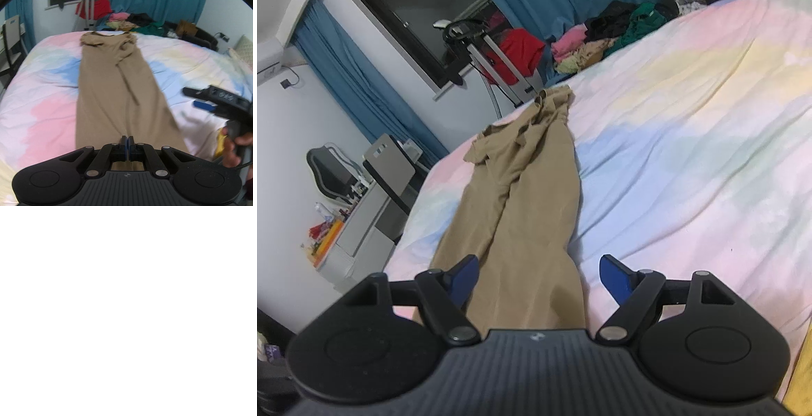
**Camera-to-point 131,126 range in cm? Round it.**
26 centimetres

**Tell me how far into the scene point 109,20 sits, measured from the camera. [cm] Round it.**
115 centimetres

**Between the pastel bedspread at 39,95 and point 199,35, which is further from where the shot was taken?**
Point 199,35

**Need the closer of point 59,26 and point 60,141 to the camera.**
Point 60,141

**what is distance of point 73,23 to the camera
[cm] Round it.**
120 centimetres

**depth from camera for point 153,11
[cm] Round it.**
131 centimetres

